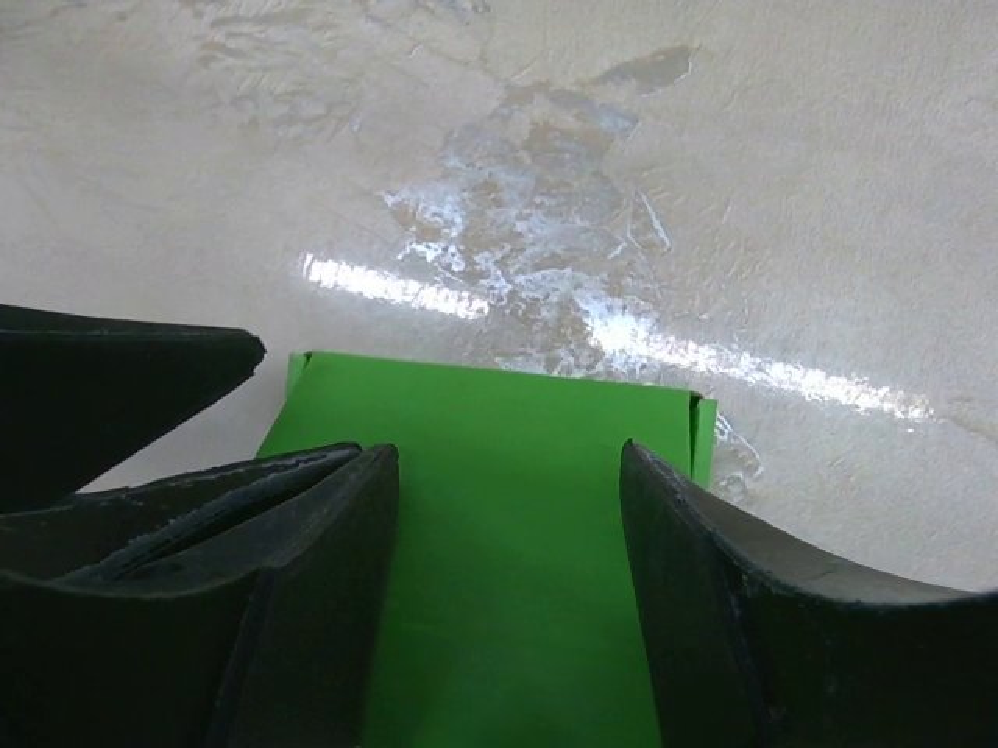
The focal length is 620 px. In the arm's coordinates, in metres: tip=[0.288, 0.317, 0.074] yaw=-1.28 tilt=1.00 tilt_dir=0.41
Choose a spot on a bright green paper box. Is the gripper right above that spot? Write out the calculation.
Bright green paper box: pixel (510, 647)
Where the gripper would land: (513, 456)
Offset right in the picture: about 0.002 m
Offset up in the picture: about -0.042 m
Picture right, in the arm's axes = (cos(yaw), sin(yaw)) = (cos(-1.28), sin(-1.28)) = (0.287, -0.958)
Picture up, in the arm's axes = (-sin(yaw), cos(yaw)) = (0.958, 0.287)
Move = offset right * picture right + offset up * picture up = 0.002 * (0.287, -0.958) + (-0.042) * (0.958, 0.287) = (-0.040, -0.014) m
New position = tip + move = (0.288, 0.317) + (-0.040, -0.014) = (0.248, 0.303) m
Distance to move = sqrt((-0.040)^2 + (-0.014)^2) = 0.042 m
Lined up (within 0.02 m)? 0.042 >= 0.02, so no
